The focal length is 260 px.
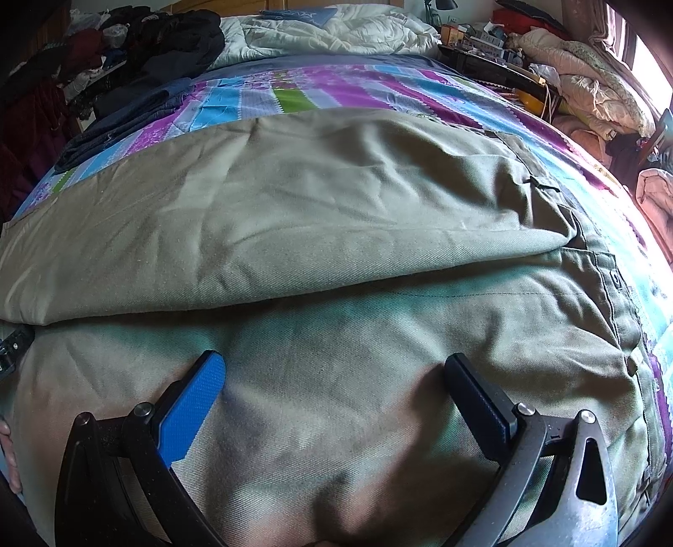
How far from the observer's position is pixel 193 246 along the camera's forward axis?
0.12 metres

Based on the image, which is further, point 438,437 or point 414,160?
point 414,160

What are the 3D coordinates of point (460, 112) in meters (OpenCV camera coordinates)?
(0.193, -0.260, 0.298)

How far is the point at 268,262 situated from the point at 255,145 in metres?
0.16

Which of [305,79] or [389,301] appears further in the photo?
[305,79]

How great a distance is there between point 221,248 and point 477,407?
0.13 m

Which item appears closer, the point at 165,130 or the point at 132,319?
the point at 132,319

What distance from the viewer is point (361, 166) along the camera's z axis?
0.17 m

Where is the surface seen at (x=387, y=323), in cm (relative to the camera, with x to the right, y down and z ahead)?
(2.4, 1.9, 11.7)

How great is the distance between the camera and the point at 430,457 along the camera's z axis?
0.266ft

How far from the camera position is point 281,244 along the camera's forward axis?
117mm

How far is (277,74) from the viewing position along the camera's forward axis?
47.5 cm

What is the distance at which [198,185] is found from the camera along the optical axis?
0.527 feet

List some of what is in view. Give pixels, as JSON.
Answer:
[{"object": "waistband", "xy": [618, 295]}]

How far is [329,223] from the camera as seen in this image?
13.9 centimetres

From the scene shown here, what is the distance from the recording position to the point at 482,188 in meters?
0.16

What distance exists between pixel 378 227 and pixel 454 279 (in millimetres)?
50

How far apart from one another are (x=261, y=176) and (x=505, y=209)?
0.609 ft
